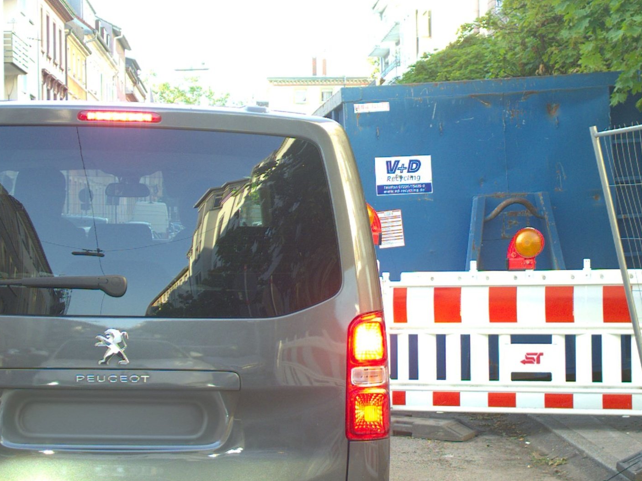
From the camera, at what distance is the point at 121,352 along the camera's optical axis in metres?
4.60

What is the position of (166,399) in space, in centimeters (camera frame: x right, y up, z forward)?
(-47, -48, 479)

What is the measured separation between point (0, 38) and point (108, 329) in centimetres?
4261

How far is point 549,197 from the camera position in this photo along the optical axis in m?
12.4

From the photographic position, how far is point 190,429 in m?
4.82

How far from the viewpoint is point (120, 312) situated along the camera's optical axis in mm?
4810

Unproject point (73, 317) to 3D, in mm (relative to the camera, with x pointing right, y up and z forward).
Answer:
(-757, -235, 4782)

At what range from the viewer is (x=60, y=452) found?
15.7ft

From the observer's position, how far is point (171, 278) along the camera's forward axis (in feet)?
16.0

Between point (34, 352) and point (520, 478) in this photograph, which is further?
point (520, 478)

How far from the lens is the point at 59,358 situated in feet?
15.6

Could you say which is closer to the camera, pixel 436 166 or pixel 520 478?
pixel 520 478

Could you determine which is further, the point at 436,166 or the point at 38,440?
the point at 436,166

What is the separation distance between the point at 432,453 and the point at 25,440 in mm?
5981

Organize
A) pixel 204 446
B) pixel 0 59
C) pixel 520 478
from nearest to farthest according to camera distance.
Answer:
pixel 204 446, pixel 520 478, pixel 0 59

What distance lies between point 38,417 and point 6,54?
44331mm

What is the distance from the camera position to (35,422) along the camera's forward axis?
4762 mm

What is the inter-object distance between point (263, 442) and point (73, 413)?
587 mm

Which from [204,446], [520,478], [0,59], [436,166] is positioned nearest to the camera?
[204,446]

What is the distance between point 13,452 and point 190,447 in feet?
1.77

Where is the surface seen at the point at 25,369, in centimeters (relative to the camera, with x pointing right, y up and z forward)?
(-90, -39, 475)

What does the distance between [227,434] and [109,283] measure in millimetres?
591

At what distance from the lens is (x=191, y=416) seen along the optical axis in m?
4.82
